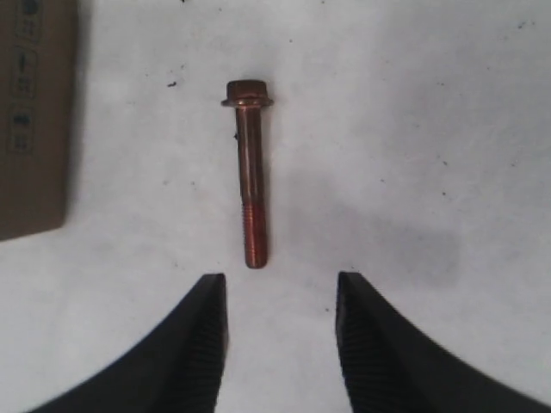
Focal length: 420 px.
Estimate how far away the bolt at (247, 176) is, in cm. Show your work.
Physical size ≈ 7.7 cm
Edge pixels: (247, 80), (247, 264)
Size in pixels = 264 − 80 = 184 px
Distance from the camera = focal length × physical size / size in pixels = 420 × 7.7 / 184 = 17.6 cm
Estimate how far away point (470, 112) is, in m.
0.16
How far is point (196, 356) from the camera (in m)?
0.08
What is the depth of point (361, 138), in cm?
17.4
